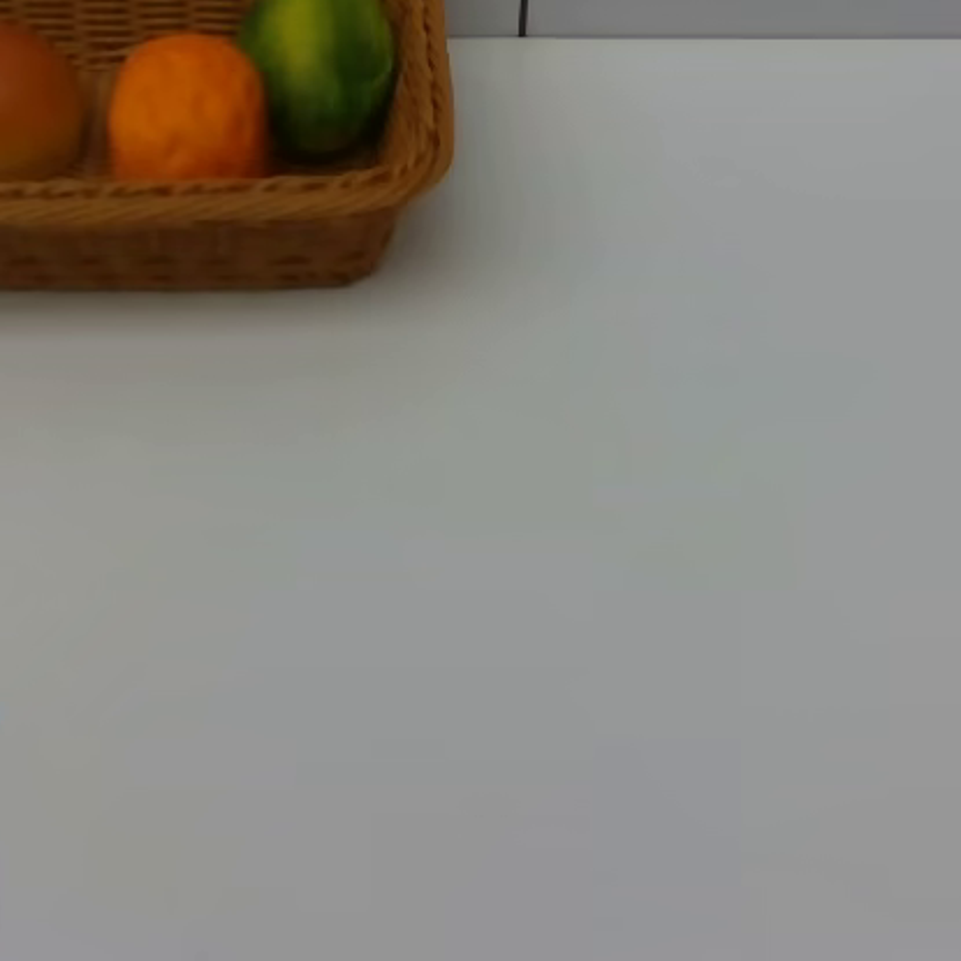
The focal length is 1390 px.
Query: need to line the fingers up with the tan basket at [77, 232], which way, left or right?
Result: Left.
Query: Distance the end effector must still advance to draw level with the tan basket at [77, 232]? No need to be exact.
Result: 15 inches.
